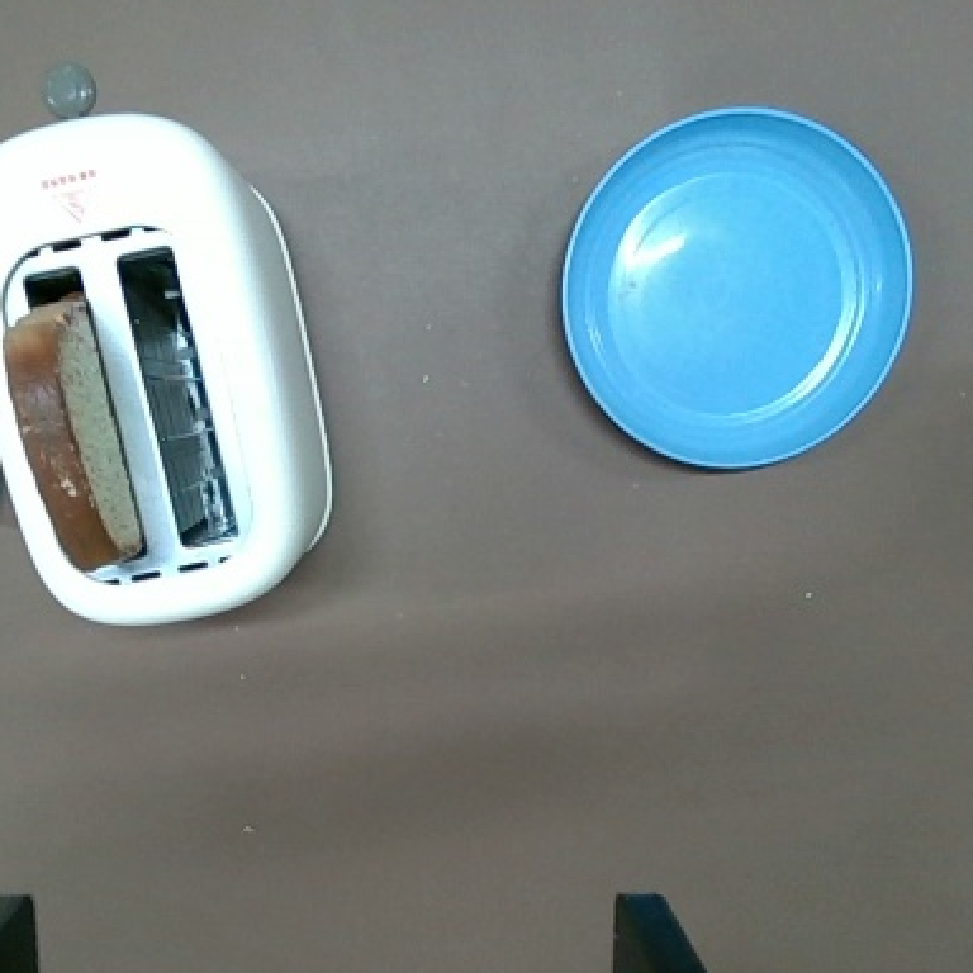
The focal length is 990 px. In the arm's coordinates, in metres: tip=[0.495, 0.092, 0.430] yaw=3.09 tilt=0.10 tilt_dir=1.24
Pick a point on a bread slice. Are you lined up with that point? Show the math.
Bread slice: pixel (54, 356)
Where the gripper would land: (392, 517)
Gap right in the picture ≈ -0.117 m
Gap up in the picture ≈ 0.097 m
Picture right, in the arm's axes = (cos(yaw), sin(yaw)) = (cos(3.09), sin(3.09)) = (-0.999, 0.052)
Picture up, in the arm's axes = (-sin(yaw), cos(yaw)) = (-0.052, -0.999)
Move = gap right * picture right + gap up * picture up = -0.117 * (-0.999, 0.052) + 0.097 * (-0.052, -0.999) = (0.112, -0.103) m
New position = tip + move = (0.495, 0.092) + (0.112, -0.103) = (0.607, -0.011) m
Length of the move = sqrt(0.112^2 + (-0.103)^2) = 0.152 m
Lined up (within 0.02 m)? 0.152 >= 0.02, so no
